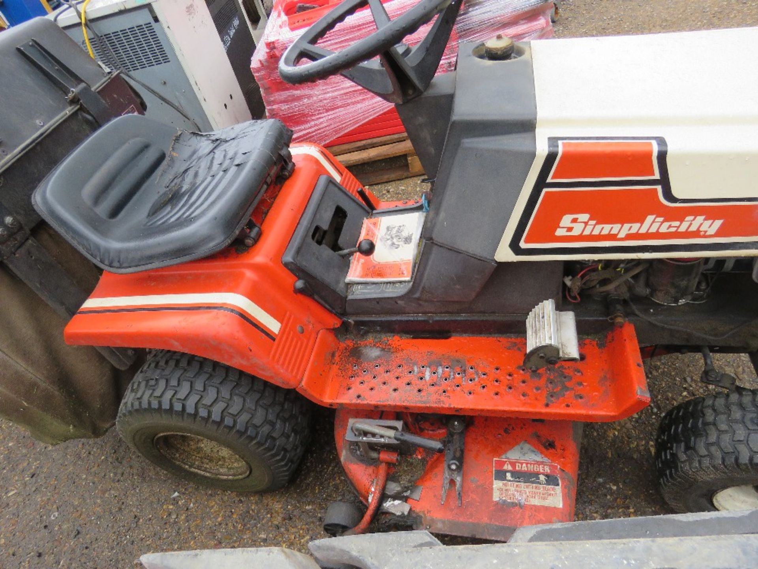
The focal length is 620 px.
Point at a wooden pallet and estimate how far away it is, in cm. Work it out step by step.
Position in the image: (379, 159)
Edges: (329, 151), (420, 161)
Size in pixels = √((420 - 329)² + (161 - 151)²) = 92 px
Physical size ≈ 28.6 cm
Distance = focal length · physical size / size in pixels = 620 · 28.6 / 92 = 192.7 cm
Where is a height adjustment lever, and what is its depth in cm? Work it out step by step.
Position in the image: (398, 436)
Edges: (352, 424), (444, 447)
Size in pixels = √((444 - 352)² + (447 - 424)²) = 95 px
Physical size ≈ 16.2 cm
Distance = focal length · physical size / size in pixels = 620 · 16.2 / 95 = 105.7 cm
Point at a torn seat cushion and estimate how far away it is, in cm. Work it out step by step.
Position in the image: (160, 189)
Edges: (44, 217), (289, 160)
Size in pixels = √((289 - 44)² + (217 - 160)²) = 252 px
Physical size ≈ 45.3 cm
Distance = focal length · physical size / size in pixels = 620 · 45.3 / 252 = 111.5 cm
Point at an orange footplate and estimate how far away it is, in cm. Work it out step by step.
Position in the image: (477, 378)
Edges: (307, 372), (644, 381)
Size in pixels = √((644 - 307)² + (381 - 372)²) = 337 px
Physical size ≈ 56.6 cm
Distance = focal length · physical size / size in pixels = 620 · 56.6 / 337 = 104.1 cm
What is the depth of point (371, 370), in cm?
109.4
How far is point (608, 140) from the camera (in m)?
0.83
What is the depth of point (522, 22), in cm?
178.3
